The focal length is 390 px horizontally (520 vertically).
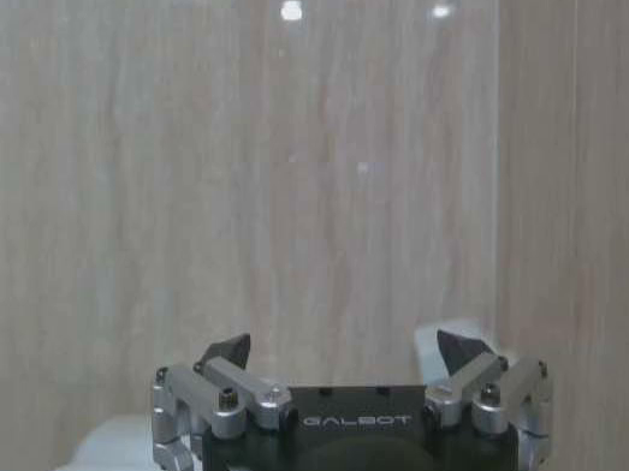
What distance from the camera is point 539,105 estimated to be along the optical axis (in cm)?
50.9

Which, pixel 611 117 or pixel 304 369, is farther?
pixel 304 369

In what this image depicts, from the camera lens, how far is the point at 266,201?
71.2 cm

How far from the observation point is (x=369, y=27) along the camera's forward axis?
0.672 metres

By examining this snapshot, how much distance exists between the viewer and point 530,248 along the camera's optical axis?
536mm

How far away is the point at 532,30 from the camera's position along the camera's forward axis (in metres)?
0.528

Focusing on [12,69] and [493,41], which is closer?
[493,41]

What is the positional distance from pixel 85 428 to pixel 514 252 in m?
0.817

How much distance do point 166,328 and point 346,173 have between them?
40.1 cm

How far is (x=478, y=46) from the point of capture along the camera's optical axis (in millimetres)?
654

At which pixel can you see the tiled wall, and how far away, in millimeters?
(244, 149), 710 millimeters

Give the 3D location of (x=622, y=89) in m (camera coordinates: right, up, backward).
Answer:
(0.290, 0.103, -0.354)

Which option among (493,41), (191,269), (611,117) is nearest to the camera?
(611,117)

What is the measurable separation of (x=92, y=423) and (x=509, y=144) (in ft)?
2.788

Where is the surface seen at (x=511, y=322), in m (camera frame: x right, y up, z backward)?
(0.311, -0.103, -0.607)

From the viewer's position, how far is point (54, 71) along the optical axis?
74.5cm

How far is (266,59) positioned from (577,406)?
0.600 meters

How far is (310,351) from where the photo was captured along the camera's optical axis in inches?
28.47
